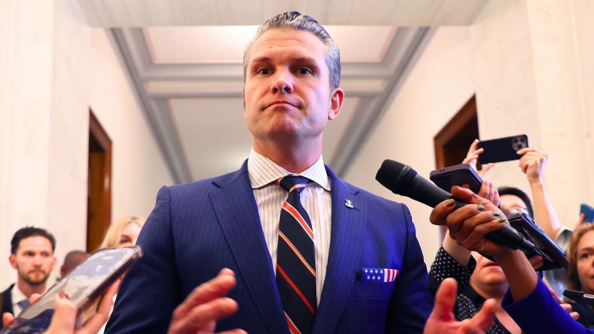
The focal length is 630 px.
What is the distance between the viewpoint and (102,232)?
5.96 meters

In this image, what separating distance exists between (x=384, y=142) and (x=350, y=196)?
695 cm

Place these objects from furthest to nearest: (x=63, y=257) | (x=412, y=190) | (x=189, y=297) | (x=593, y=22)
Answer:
(x=63, y=257) > (x=593, y=22) > (x=412, y=190) > (x=189, y=297)

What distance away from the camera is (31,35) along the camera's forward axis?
4098mm

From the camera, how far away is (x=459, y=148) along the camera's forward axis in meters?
6.18

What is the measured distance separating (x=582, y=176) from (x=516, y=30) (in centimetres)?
112

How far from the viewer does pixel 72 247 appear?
4.63 meters

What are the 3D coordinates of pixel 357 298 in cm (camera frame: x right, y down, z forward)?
(14, 30, 145)

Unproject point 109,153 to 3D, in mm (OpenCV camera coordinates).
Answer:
(-1855, -137, 6227)

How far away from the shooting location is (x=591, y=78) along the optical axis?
11.9 feet

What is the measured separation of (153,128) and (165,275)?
7.89 meters

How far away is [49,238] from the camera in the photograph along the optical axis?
363 centimetres

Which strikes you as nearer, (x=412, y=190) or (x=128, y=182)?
(x=412, y=190)

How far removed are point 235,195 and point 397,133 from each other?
6.40m

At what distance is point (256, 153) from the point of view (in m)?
1.72

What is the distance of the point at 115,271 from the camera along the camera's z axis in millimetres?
949

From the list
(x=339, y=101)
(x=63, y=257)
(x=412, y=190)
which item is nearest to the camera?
(x=412, y=190)

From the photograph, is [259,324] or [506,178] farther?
[506,178]

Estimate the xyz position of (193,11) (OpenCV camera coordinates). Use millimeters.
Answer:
(-793, -1198, 4844)

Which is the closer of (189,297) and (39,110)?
(189,297)

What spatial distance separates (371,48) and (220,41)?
1643 millimetres

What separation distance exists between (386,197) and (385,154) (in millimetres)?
581

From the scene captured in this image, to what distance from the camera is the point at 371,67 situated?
7375mm
